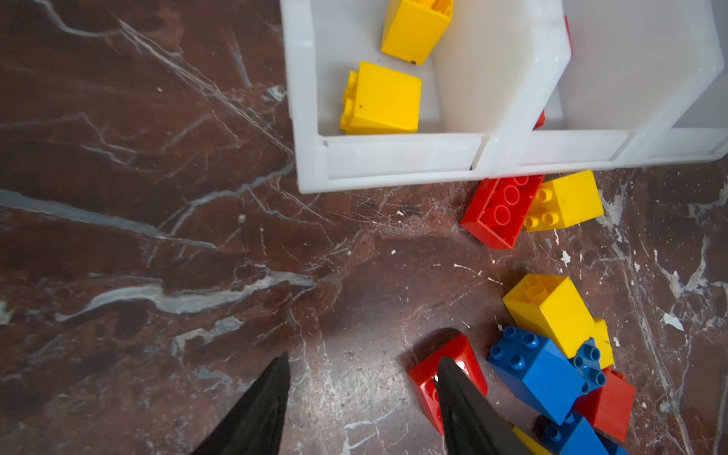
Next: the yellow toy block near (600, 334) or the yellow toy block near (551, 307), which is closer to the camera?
yellow toy block near (551, 307)
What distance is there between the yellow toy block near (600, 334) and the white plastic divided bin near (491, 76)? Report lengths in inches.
7.7
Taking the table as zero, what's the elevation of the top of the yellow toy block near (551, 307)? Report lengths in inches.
1.2
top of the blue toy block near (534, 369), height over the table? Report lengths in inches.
1.2
